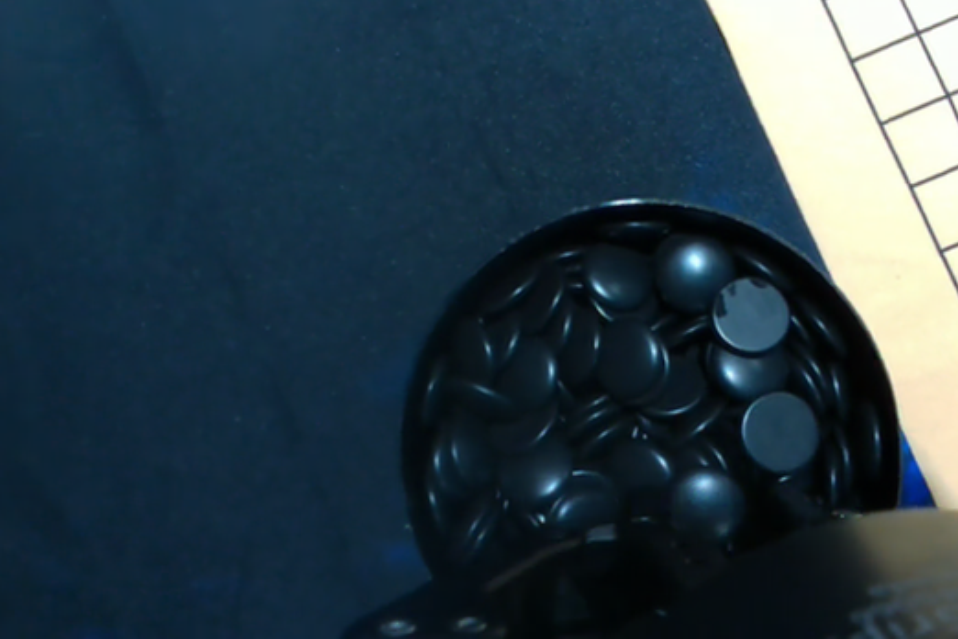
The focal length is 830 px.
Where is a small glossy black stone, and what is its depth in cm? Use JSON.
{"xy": [751, 311], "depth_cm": 21.9}
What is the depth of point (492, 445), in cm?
22.2
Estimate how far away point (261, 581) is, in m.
0.26
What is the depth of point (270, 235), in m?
0.27
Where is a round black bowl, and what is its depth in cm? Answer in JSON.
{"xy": [657, 217], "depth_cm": 22.1}
